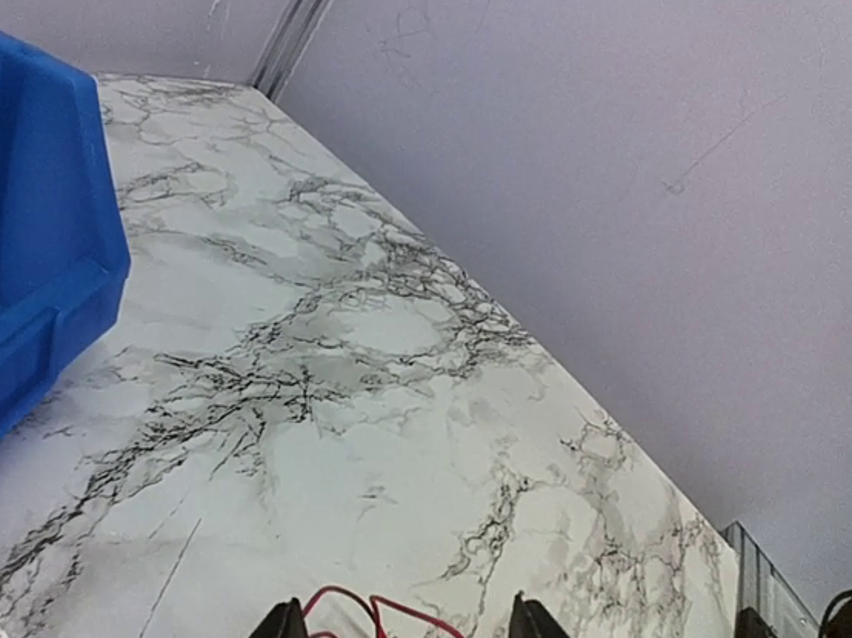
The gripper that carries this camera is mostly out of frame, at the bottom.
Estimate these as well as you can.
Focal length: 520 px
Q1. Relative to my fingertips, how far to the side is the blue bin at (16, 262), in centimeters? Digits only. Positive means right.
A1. -15.4

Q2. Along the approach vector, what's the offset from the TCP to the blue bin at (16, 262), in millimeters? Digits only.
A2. 101

